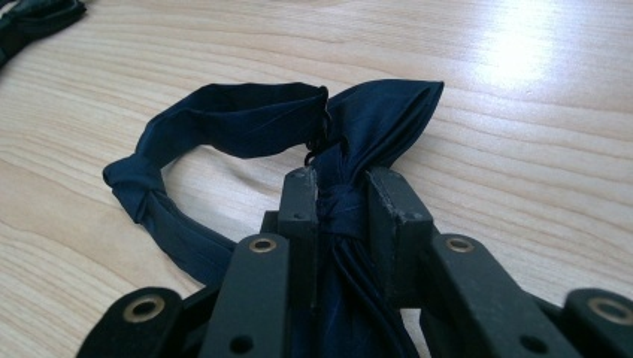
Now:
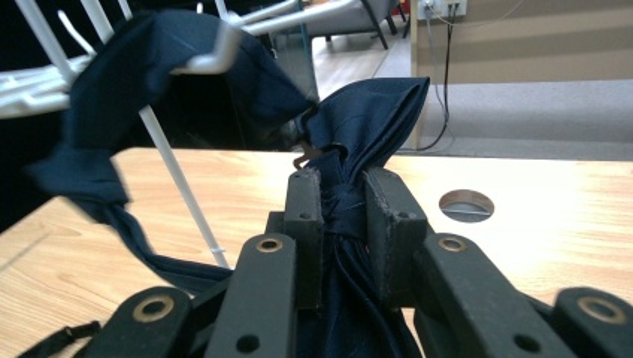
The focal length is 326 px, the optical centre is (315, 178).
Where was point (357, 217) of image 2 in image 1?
on the gripper
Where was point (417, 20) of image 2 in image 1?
out of view
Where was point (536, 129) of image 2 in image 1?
out of view
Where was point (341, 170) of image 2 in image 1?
moved
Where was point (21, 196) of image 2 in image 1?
out of view
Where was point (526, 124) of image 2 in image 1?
out of view
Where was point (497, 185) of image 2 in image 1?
out of view
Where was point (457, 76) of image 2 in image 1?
out of view
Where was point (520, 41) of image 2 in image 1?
out of view
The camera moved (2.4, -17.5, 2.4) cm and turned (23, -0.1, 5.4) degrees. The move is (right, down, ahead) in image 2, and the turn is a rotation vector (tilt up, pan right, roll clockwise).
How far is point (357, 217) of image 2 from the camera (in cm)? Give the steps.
In image 1: it moves with the camera, so can't triangulate
Estimated depth ≈ 9.4 cm
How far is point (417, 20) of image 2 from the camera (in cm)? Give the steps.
In image 1: out of view, so can't triangulate
Estimated depth ≈ 119.8 cm
